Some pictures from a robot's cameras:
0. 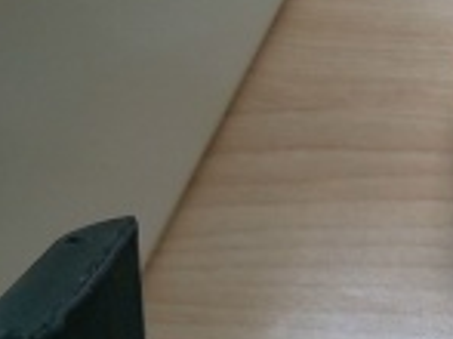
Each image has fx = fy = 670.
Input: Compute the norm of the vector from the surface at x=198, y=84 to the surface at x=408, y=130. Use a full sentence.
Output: The distance separating the surface at x=198, y=84 and the surface at x=408, y=130 is roughly 0.056 m.
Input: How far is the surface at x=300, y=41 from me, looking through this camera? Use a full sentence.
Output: In this image, the depth of the surface at x=300, y=41 is roughly 0.201 m.
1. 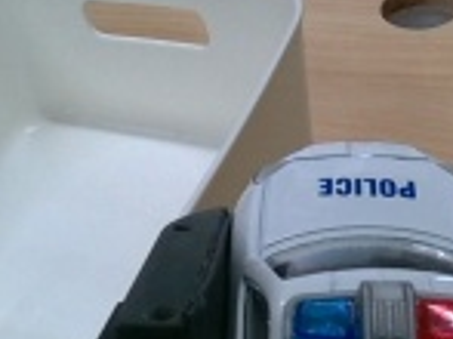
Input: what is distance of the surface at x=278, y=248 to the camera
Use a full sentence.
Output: The photo places the surface at x=278, y=248 at a depth of 0.085 m.
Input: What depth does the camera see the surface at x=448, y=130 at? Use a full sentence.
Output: The surface at x=448, y=130 appears at a camera distance of 0.325 m.
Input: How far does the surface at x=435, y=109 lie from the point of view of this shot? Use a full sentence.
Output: The z-distance from the camera to the surface at x=435, y=109 is 0.338 m.
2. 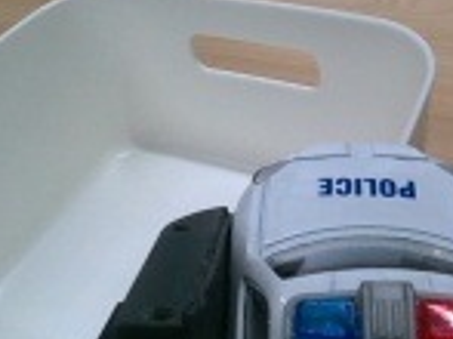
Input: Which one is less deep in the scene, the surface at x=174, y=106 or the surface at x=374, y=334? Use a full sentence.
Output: Of the surface at x=174, y=106 and the surface at x=374, y=334, the camera is closer to the surface at x=374, y=334.
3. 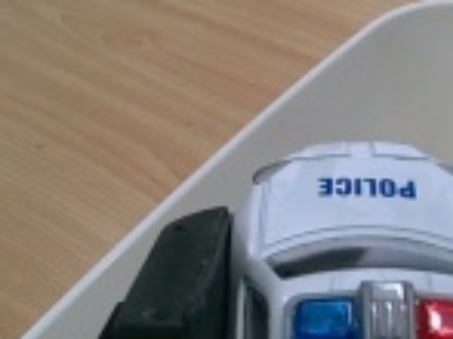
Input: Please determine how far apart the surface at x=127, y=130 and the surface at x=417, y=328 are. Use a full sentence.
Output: Measured in 3D, the distance from the surface at x=127, y=130 to the surface at x=417, y=328 is 0.296 m.
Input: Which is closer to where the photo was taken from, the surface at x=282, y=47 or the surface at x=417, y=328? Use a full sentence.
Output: Out of the surface at x=282, y=47 and the surface at x=417, y=328, closest to the camera is the surface at x=417, y=328.
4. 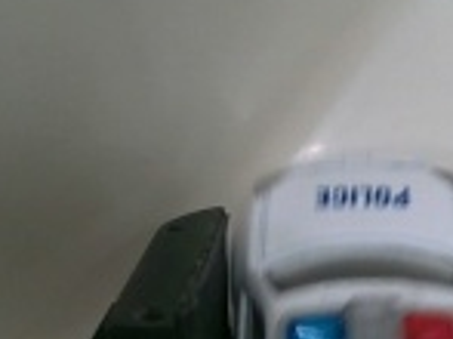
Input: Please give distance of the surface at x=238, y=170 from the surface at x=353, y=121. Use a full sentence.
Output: The estimated distance from the surface at x=353, y=121 to the surface at x=238, y=170 is 0.024 m.
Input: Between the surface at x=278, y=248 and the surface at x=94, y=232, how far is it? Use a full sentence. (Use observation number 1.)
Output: In the real scene, the surface at x=94, y=232 and the surface at x=278, y=248 are separated by 0.255 m, point to point.
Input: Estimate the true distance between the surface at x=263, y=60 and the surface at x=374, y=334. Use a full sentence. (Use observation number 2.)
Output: The real-world distance between the surface at x=263, y=60 and the surface at x=374, y=334 is approximately 0.375 m.
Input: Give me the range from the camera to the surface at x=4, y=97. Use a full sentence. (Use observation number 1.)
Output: In camera coordinates, the surface at x=4, y=97 has a depth of 0.381 m.
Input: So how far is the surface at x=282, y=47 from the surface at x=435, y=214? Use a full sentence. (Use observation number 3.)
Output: The 3D distance between the surface at x=282, y=47 and the surface at x=435, y=214 comes to 0.310 m.
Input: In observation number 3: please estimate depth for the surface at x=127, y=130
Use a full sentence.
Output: In camera coordinates, the surface at x=127, y=130 has a depth of 0.357 m.
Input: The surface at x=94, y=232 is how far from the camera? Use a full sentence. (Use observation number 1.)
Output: From where the picture was taken, the surface at x=94, y=232 is about 0.329 m away.
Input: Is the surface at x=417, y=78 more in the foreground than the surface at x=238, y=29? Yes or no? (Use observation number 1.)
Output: no
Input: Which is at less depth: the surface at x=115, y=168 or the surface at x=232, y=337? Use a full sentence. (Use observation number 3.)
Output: Measured from the camera, the closer of the surface at x=115, y=168 and the surface at x=232, y=337 is the surface at x=232, y=337.
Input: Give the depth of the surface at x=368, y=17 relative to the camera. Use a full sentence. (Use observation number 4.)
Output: The photo places the surface at x=368, y=17 at a depth of 0.130 m.
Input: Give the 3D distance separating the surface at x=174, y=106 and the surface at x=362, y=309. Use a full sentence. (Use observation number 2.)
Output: Going straight from the surface at x=174, y=106 to the surface at x=362, y=309 covers 0.301 m.
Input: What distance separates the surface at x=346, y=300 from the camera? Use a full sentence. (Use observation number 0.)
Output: Looking through the camera, the surface at x=346, y=300 is about 0.150 m away.
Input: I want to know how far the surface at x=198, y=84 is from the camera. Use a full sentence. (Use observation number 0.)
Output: Relative to the camera, the surface at x=198, y=84 sits at a depth of 0.162 m.
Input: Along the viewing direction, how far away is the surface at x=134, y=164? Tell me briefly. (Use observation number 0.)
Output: The surface at x=134, y=164 is at a depth of 0.138 m.
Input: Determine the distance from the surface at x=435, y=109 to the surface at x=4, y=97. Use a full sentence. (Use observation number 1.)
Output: The estimated distance from the surface at x=4, y=97 to the surface at x=435, y=109 is 0.230 m.
